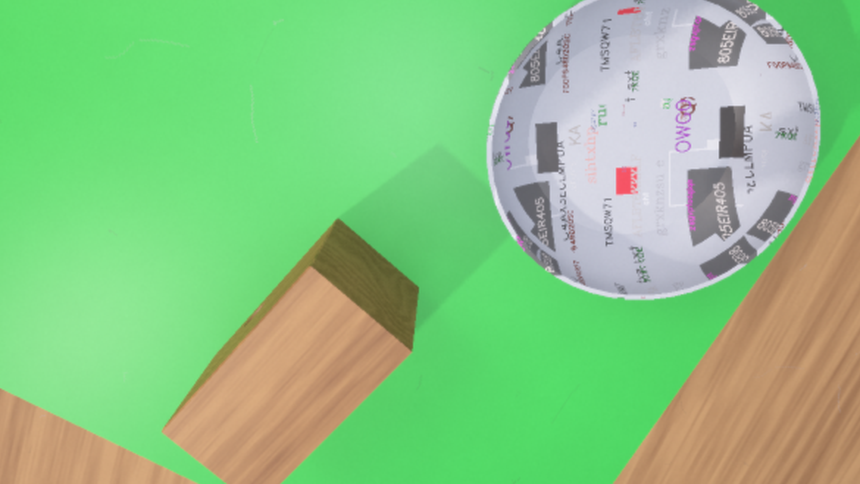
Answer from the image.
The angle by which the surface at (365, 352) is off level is 0°.
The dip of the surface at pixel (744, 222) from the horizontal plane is 60°.
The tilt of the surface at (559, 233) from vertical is 49°.
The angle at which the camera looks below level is 73°.
